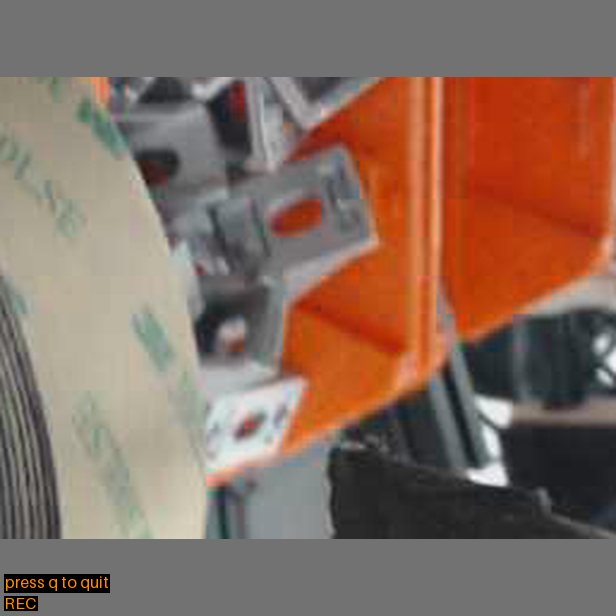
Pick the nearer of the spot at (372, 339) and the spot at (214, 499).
the spot at (372, 339)
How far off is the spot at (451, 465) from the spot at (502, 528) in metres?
0.222 meters
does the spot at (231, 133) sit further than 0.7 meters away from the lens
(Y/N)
N
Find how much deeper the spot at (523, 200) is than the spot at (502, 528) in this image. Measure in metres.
0.263 meters
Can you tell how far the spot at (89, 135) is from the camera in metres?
0.154 meters
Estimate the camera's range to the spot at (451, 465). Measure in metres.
0.353 meters
